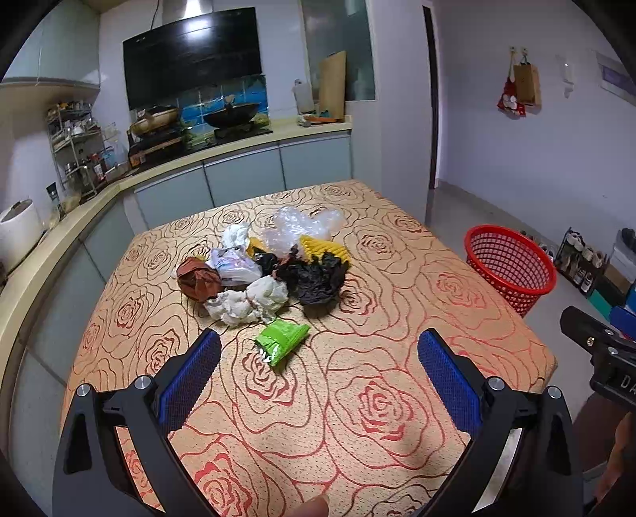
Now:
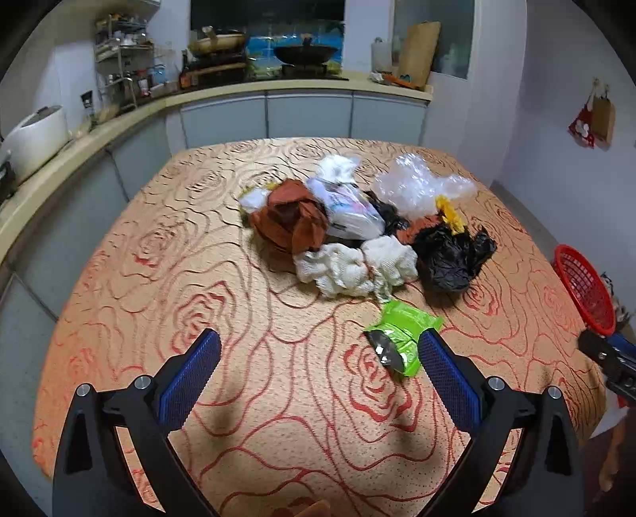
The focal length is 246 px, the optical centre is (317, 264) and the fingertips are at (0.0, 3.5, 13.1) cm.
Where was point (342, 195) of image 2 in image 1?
[226, 258]
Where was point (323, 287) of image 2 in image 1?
[225, 320]
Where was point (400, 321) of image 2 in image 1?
[268, 332]
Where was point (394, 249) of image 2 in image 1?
[264, 285]
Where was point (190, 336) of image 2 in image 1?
[155, 364]
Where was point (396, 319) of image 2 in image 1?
[267, 331]
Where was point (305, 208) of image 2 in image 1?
[198, 274]
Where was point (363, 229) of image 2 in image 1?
[245, 276]
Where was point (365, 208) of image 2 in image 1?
[243, 262]
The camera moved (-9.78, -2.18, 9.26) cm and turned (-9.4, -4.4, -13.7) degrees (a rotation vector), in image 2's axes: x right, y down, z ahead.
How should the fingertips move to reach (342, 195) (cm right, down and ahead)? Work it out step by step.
In image 1: (226, 258)
Lens distortion: too large to triangulate
Depth ≈ 19.0 cm
Right of the camera ≈ 2.0 cm
Down from the camera ≈ -5.5 cm
Offset = (right, down, depth) - fingertips = (2.0, -5.5, 19.0) - (0.0, 3.5, 13.1) = (2.0, -9.0, 5.9) cm
Is that point where the fingertips would close? no
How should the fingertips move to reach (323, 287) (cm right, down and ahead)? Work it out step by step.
In image 1: (225, 320)
Lens distortion: too large to triangulate
Depth ≈ 18.7 cm
Right of the camera = (x - centre x) · depth / focal length = (323 - 317) · 18.7 / 246 = 0.5 cm
Down from the camera = (y - centre y) · depth / focal length = (287 - 264) · 18.7 / 246 = 1.7 cm
Offset = (right, down, depth) - fingertips = (0.5, 1.7, 18.7) - (0.0, 3.5, 13.1) = (0.5, -1.8, 5.6) cm
Is that point where the fingertips would close? no
